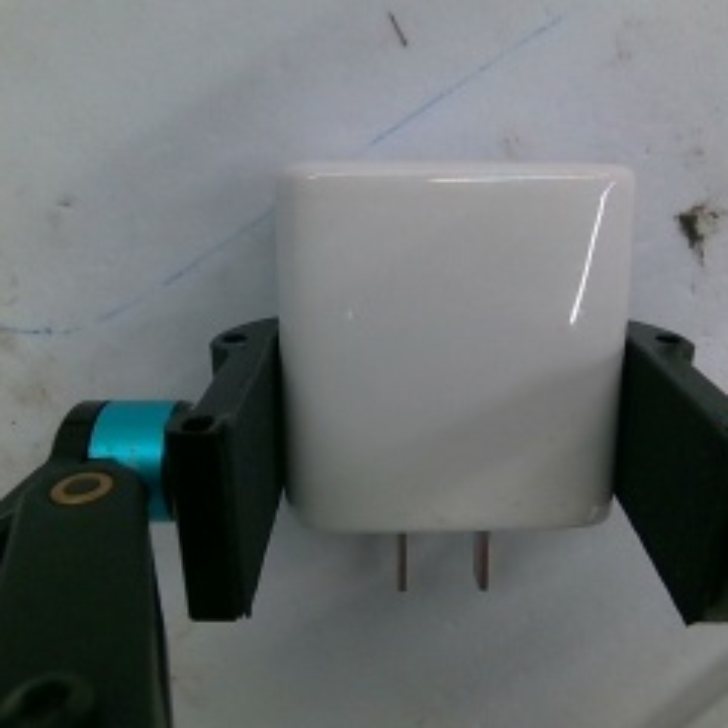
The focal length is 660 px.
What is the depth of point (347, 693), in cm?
12.5
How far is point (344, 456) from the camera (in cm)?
8.7
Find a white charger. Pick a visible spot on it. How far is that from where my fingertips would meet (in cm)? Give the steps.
Where the fingertips would meet: at (441, 407), depth ≈ 11.4 cm
White charger: at (453, 265), depth ≈ 8.2 cm
Ahead = object depth - fingertip depth = 8.2 - 11.4 = -3.2 cm
Right of the fingertips ≈ -0.1 cm
Down from the fingertips ≈ -2.0 cm
Total distance = √(ahead² + right² + down²) = √((-3.2)² + (-0.1)² + (-2.0)²) = 3.8 cm
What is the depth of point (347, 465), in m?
0.09
